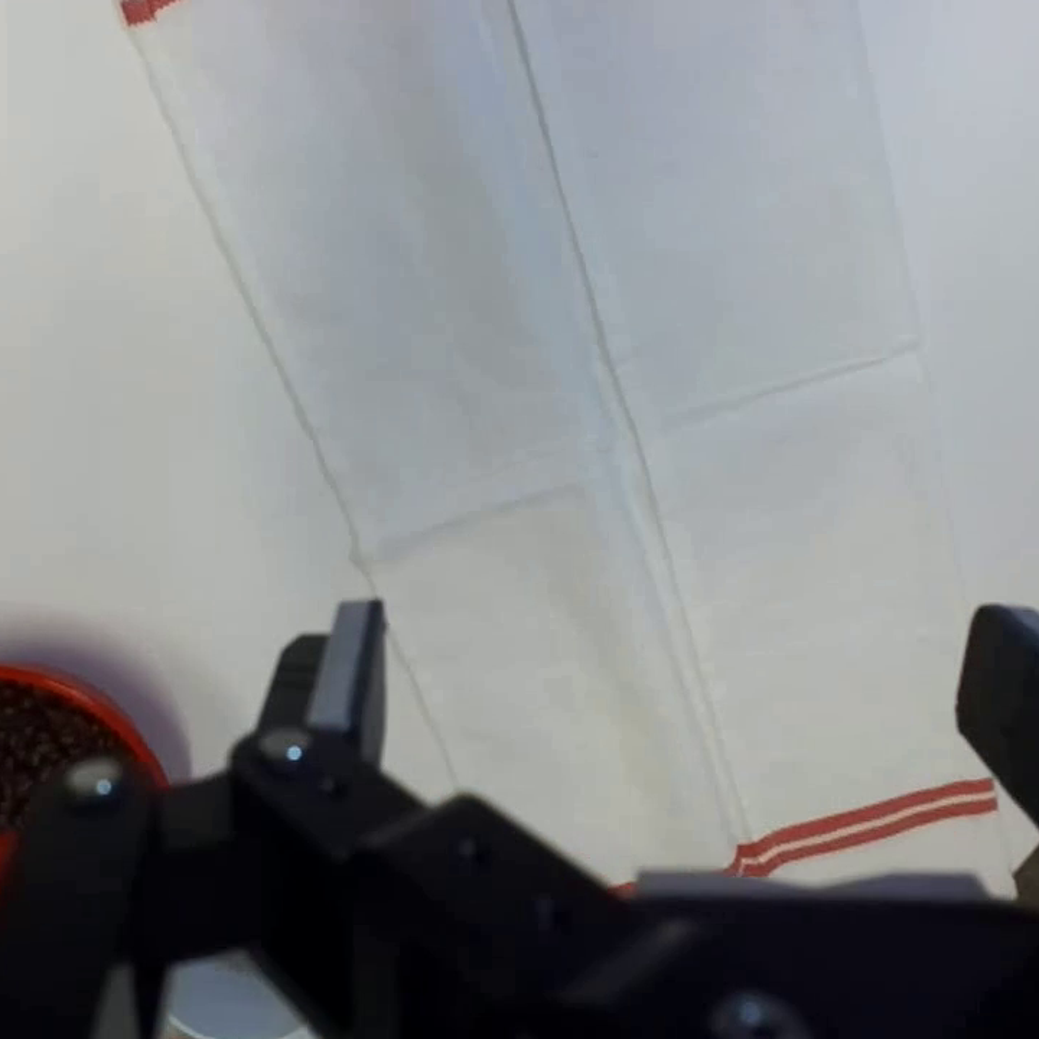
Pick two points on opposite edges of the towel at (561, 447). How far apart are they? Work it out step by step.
Physical size ≈ 27.7 cm
Edge pixels: (331, 485), (926, 389)
Apparent size = √((926 - 331)² + (485 - 389)²) = 603 px
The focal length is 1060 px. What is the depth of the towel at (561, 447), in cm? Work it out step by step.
Depth = focal length × physical size / apparent size = 1060 × 27.7 / 603 = 48.7 cm
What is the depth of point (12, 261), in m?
0.452
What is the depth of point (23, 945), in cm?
8.6
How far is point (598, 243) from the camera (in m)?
0.456
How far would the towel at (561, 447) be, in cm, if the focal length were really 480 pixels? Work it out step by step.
Depth = focal length × physical size / apparent size = 480 × 27.7 / 603 = 22.0 cm
